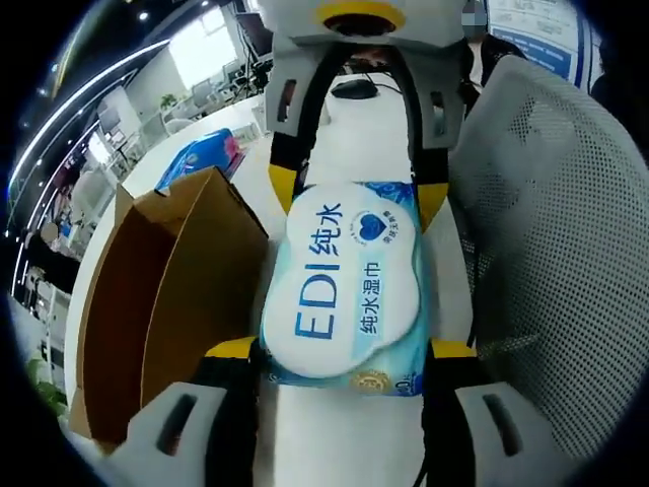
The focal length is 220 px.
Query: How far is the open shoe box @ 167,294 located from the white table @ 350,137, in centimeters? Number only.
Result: 27.9
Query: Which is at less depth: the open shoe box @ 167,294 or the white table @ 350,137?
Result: open shoe box
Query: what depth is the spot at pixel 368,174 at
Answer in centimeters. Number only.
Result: 22.3
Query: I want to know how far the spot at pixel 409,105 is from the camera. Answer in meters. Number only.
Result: 0.092
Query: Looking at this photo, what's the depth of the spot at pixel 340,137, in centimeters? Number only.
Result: 27.4
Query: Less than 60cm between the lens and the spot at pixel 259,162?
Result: Yep
